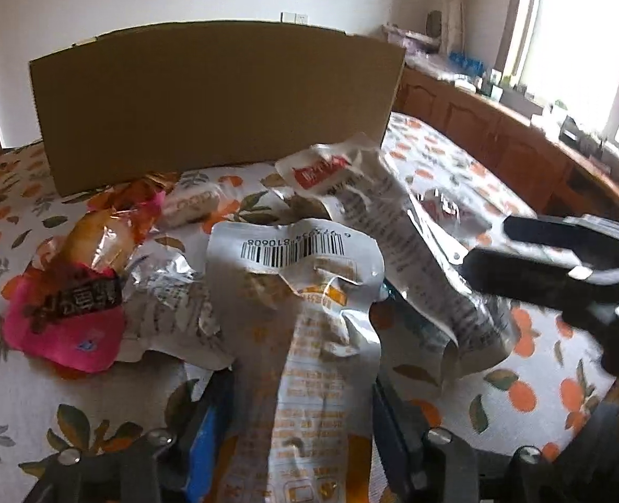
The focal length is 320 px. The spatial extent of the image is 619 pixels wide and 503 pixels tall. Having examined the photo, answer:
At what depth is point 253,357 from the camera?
9.8 centimetres

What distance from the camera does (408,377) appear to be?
137 mm

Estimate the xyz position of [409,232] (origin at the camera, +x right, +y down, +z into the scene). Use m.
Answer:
(0.052, -0.011, 0.162)

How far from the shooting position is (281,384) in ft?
0.286

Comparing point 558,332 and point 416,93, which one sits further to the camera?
point 416,93

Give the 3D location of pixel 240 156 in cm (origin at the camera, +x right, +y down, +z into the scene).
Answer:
(-5.7, -8.2, 26.0)

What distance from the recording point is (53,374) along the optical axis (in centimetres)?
10.5

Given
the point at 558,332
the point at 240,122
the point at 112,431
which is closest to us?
the point at 112,431

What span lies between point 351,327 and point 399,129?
0.389 meters

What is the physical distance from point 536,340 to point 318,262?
164mm

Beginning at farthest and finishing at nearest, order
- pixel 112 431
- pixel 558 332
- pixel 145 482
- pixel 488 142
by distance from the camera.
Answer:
pixel 488 142, pixel 558 332, pixel 112 431, pixel 145 482

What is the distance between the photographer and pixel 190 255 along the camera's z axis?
17.7 centimetres

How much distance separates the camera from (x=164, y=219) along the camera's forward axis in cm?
18.2

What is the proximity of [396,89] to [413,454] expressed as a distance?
289mm

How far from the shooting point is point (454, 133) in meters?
1.466

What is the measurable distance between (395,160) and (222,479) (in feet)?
1.057

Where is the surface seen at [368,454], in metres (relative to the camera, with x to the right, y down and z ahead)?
(0.020, 0.065, 0.087)

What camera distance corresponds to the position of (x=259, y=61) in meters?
0.205

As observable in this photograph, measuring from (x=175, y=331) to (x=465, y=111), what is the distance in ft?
5.477

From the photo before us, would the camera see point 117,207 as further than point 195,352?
Yes

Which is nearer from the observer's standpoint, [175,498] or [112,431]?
[175,498]

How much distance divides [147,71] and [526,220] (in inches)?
10.53

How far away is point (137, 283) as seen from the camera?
0.424ft
